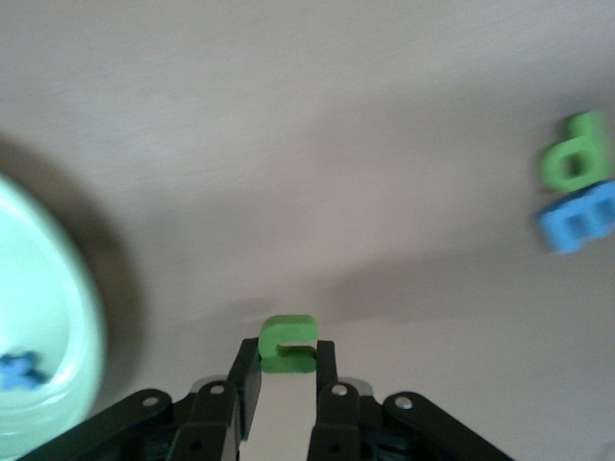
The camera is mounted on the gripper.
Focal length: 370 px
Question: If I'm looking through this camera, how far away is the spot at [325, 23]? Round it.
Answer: Estimated at 16 cm.

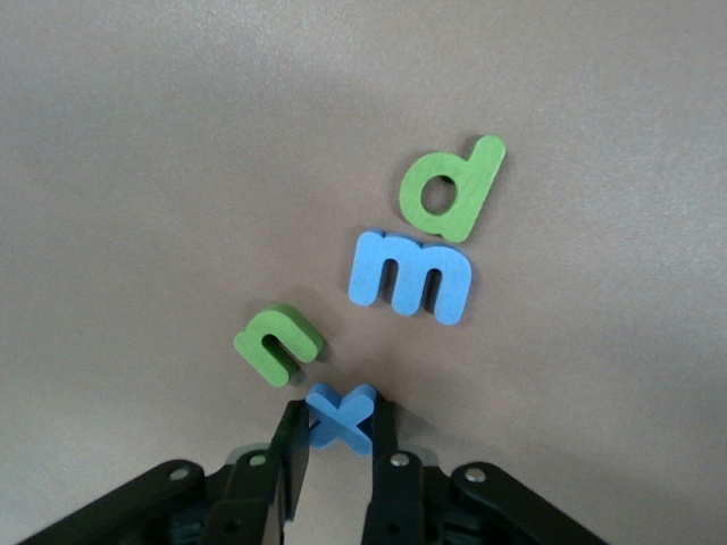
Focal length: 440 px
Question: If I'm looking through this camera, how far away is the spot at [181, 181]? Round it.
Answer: Estimated at 15 cm.

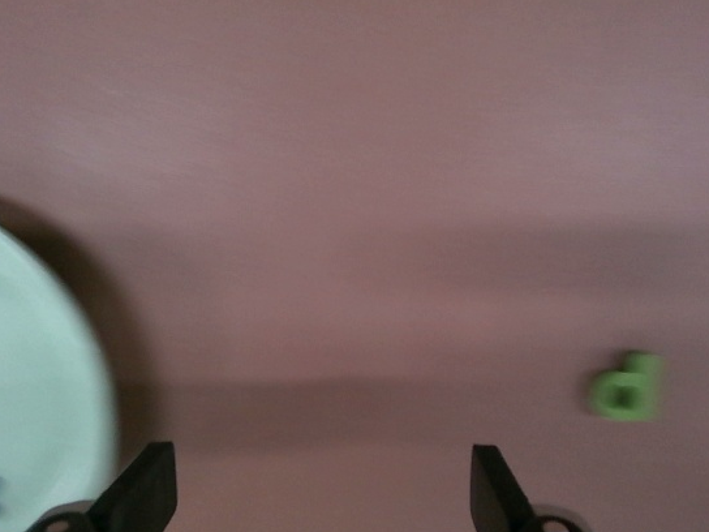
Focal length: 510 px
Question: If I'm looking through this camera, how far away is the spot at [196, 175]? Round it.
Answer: Estimated at 23 cm.

